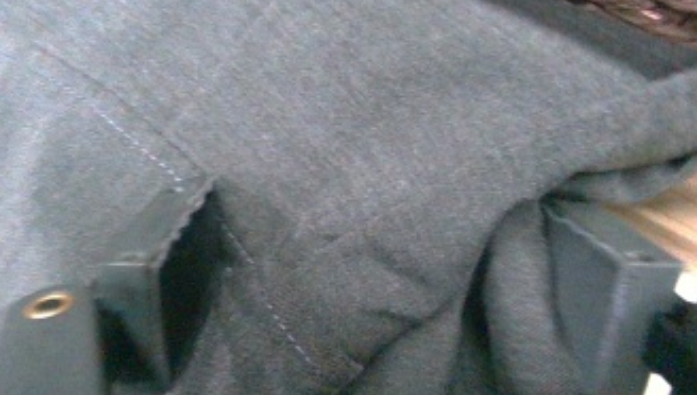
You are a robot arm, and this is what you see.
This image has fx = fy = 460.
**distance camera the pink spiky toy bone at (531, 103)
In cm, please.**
I'd need a view that shows the pink spiky toy bone, and this one doesn't.

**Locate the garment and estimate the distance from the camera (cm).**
(317, 105), 9.8 centimeters

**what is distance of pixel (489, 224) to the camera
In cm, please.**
~8.3 centimeters

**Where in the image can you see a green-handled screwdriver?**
I can't see the green-handled screwdriver here.

